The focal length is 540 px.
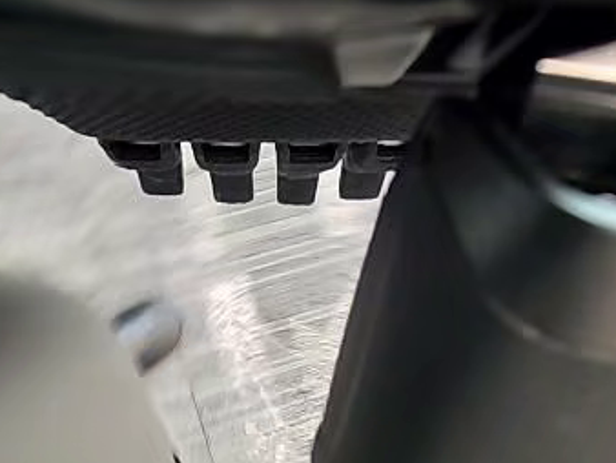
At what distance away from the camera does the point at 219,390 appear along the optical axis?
22.08 inches

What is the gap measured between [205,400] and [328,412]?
524 mm

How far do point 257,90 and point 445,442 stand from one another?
0.115 feet

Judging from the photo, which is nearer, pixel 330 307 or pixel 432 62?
pixel 432 62

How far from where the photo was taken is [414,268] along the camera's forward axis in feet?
0.156

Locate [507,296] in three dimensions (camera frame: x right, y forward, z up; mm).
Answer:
(15, 41, -5)

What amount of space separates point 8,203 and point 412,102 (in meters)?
0.586

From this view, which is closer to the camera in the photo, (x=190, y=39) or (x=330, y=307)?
(x=190, y=39)

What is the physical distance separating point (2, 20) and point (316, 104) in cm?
2.9

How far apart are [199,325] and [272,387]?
0.342 ft

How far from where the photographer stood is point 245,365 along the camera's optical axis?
572mm

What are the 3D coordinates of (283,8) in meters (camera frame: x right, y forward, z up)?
(-0.002, 0.042, 0.016)

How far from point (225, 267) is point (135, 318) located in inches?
4.31

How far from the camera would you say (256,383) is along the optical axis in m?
0.571

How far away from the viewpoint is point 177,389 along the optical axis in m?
0.551

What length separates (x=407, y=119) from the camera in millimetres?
60

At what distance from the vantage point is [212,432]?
21.72 inches

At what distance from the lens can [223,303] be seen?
0.577 m

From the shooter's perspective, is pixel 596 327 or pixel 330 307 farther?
pixel 330 307

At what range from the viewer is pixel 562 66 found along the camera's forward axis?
0.042 m

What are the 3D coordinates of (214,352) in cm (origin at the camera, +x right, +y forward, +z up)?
(-9.9, 56.6, -13.0)
